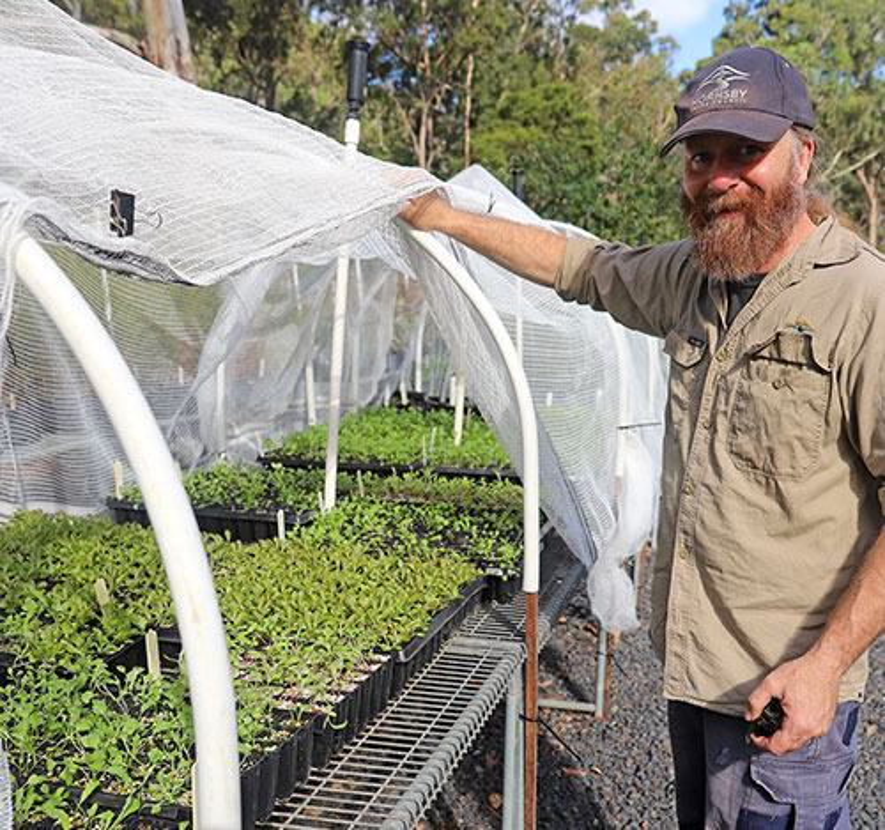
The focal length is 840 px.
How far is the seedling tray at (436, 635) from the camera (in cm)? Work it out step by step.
Opposite edges: (391, 678), (487, 586)
True size ≈ 34.5 cm
Size in the image = √((487 - 391)² + (678 - 586)²) = 133 px
Depth = focal length · true size / size in the image = 840 · 34.5 / 133 = 217.9 cm
